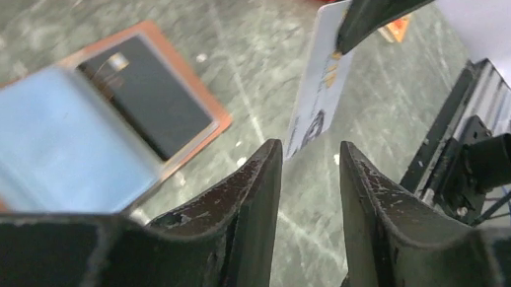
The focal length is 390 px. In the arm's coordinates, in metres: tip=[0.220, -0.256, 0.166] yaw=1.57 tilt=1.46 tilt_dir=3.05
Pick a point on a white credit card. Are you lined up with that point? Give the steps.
White credit card: at (325, 77)
Where the gripper would land, going straight down: (172, 227)
Offset right in the image ≈ 0.018 m
Offset up in the image ≈ 0.050 m
Image right, in the arm's axes = (cos(yaw), sin(yaw)) = (cos(1.57), sin(1.57)) = (0.001, 1.000)
Image up, in the arm's axes = (-sin(yaw), cos(yaw)) = (-1.000, 0.001)
Move = offset right × image right + offset up × image up = 0.018 × (0.001, 1.000) + 0.050 × (-1.000, 0.001) = (-0.050, 0.018) m
Goal = tip + move = (0.220, -0.256) + (-0.050, 0.018) = (0.170, -0.238) m
Distance to move = √((-0.050)² + 0.018²) = 0.053 m
Lined up (within 0.02 m)? 0.053 ≥ 0.02, so no
